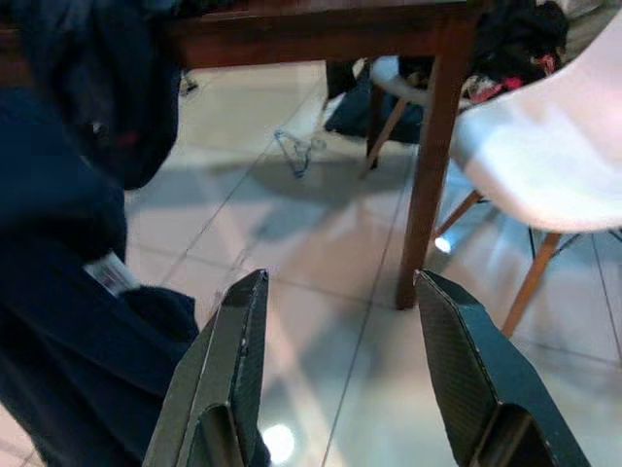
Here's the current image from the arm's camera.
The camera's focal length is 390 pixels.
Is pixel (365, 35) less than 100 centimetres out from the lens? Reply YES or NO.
YES
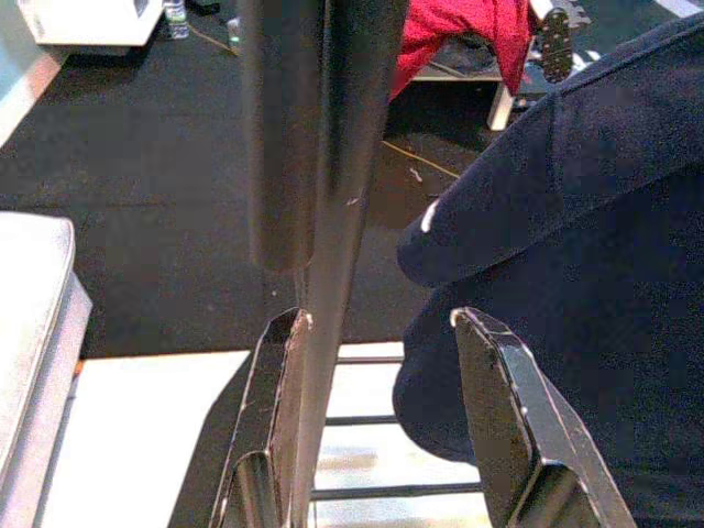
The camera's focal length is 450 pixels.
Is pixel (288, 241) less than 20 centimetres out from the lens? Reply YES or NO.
YES
